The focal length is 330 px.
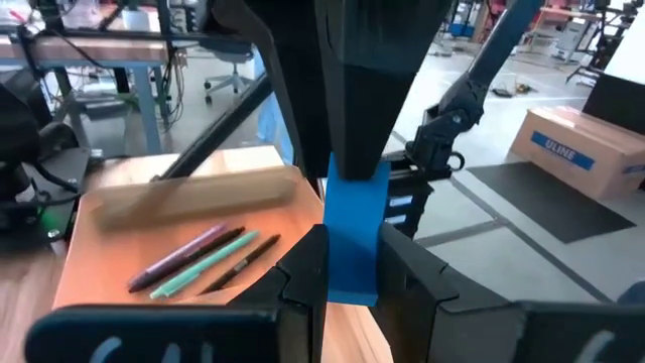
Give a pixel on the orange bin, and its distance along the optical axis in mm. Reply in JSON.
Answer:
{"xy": [121, 252], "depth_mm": 380}

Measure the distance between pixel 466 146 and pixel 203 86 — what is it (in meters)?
2.501

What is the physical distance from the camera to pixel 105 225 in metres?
0.382

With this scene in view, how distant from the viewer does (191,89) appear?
304.0 centimetres

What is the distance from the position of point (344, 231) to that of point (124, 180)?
0.504m

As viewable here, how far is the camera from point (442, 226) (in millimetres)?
1875

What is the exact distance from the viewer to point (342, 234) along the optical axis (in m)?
0.098

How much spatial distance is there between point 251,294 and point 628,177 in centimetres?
315.8

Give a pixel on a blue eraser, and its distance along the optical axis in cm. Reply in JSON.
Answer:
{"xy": [355, 217], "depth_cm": 9.8}

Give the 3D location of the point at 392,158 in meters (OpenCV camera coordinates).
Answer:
(0.126, -0.048, 0.607)

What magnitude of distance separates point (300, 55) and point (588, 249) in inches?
91.67

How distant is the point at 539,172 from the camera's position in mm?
2562

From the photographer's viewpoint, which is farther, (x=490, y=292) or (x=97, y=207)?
(x=97, y=207)

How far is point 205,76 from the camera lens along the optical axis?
3408mm

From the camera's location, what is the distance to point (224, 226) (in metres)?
0.427

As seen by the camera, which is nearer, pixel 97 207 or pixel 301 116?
pixel 301 116

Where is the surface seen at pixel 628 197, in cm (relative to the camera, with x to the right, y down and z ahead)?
(223.7, 9.1, 237.9)

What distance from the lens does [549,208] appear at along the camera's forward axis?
84.42 inches

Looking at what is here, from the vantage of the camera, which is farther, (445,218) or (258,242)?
(445,218)
